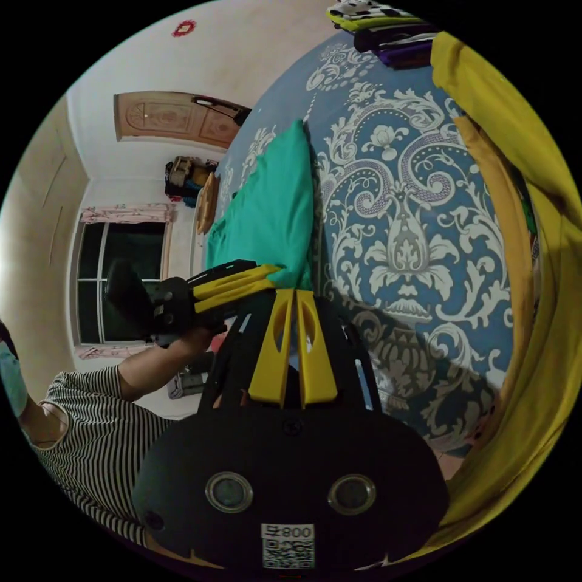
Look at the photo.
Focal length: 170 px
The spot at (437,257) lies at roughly 5.6 inches from the camera.
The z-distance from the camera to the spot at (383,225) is 7.7 inches.
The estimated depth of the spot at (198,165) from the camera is 120.9 inches.
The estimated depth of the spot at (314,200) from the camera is 11.9 inches.
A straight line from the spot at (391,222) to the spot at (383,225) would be 0.5 inches long.
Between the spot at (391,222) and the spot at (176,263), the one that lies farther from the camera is the spot at (176,263).
